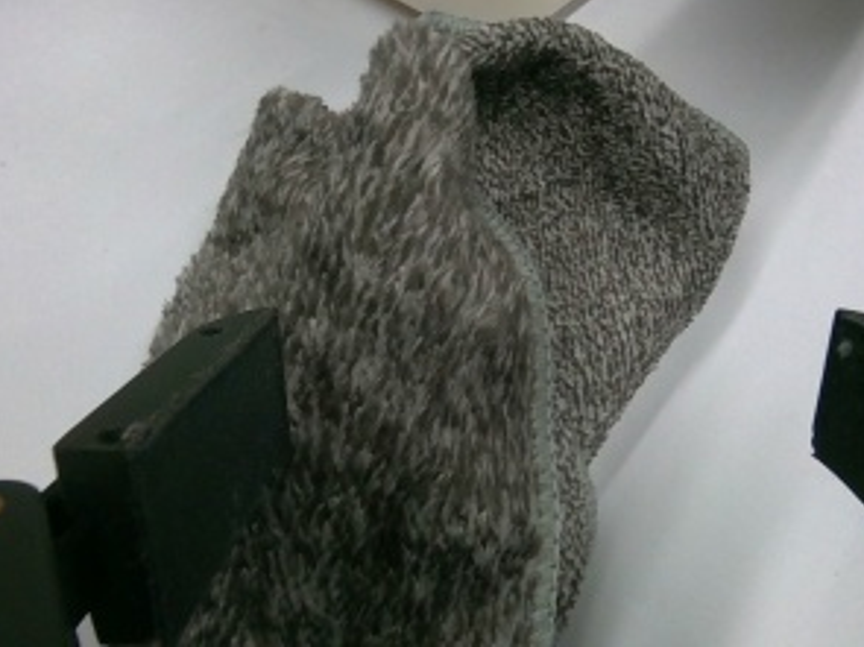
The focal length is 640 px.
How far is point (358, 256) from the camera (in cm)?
10.5
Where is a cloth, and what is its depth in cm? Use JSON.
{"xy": [461, 326], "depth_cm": 11.2}
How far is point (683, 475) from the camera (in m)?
0.156
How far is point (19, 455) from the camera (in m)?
0.148
